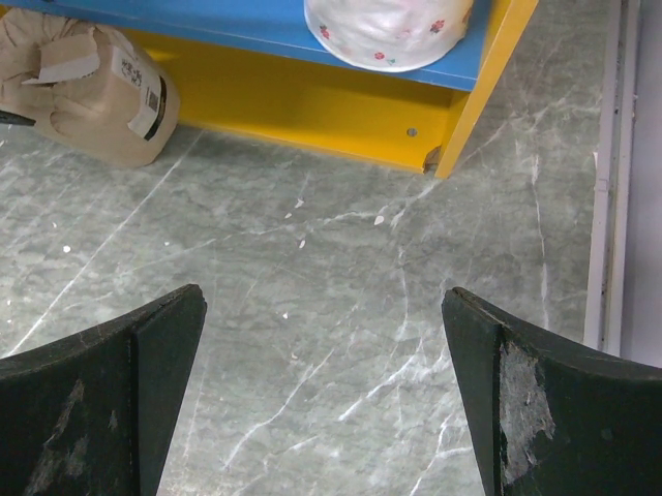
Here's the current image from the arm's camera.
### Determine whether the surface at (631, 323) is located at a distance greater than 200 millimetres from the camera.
yes

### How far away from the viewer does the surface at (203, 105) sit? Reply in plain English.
The camera is 415 millimetres from the surface at (203, 105).

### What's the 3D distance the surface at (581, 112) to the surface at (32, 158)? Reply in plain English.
Around 564 millimetres.

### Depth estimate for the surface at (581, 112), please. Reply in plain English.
The camera is 407 millimetres from the surface at (581, 112).

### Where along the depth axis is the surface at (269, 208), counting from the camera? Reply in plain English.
390 millimetres or so.

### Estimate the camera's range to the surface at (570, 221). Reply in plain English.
That's 377 millimetres.

